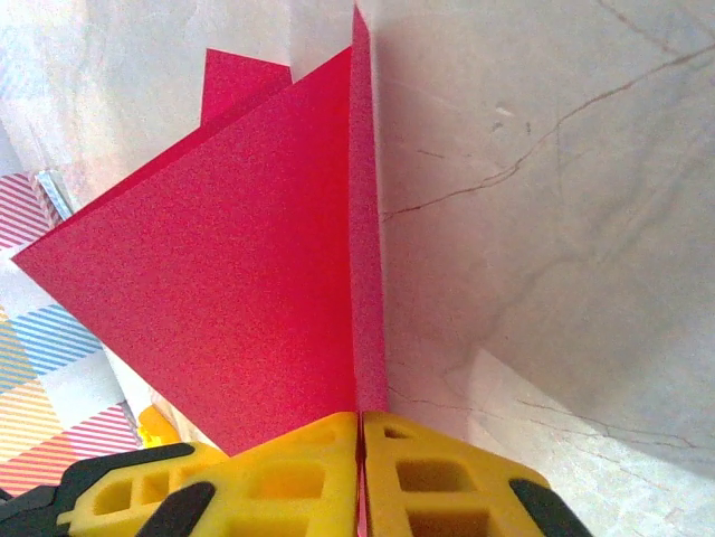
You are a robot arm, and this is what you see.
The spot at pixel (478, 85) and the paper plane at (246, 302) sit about 8.3 cm from each other.
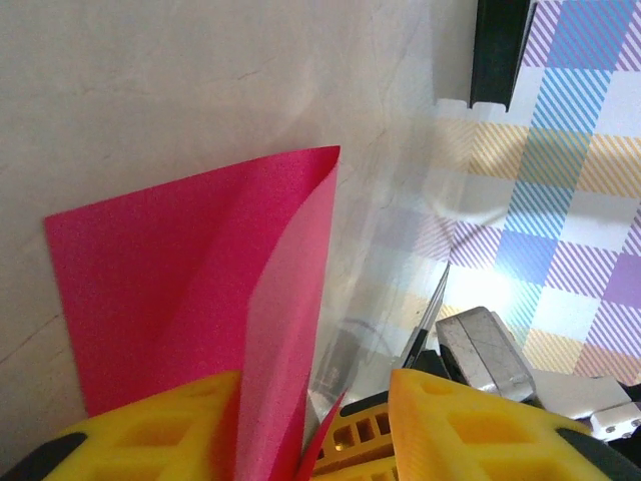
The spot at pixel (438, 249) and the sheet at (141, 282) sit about 48.6 cm from each other.
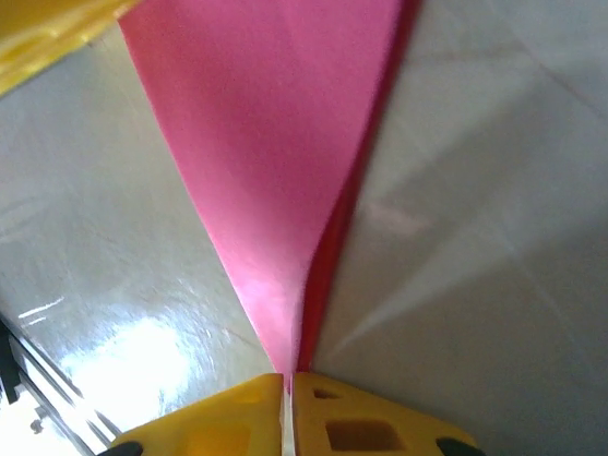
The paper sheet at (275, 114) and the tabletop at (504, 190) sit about 3.7 cm from each other.
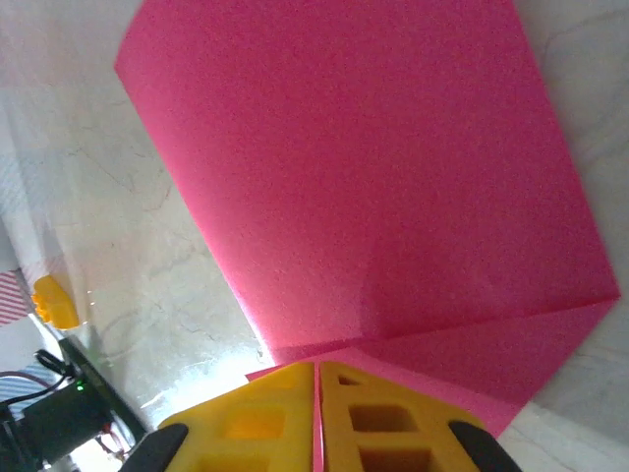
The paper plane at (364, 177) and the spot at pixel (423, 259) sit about 2.3 cm from each other.
